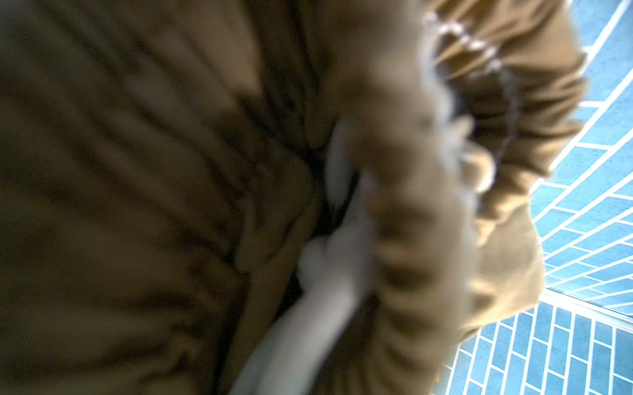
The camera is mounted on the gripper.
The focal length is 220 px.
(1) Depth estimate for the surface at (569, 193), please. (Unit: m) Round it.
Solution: 0.38 m or so.
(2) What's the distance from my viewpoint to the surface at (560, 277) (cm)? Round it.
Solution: Estimated at 60 cm.
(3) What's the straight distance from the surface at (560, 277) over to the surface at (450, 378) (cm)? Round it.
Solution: roughly 42 cm
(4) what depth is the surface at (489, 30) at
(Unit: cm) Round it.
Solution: Somewhere near 6 cm.
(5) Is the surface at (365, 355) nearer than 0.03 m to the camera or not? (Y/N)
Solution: N
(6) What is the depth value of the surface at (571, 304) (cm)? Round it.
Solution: It's roughly 66 cm from the lens.
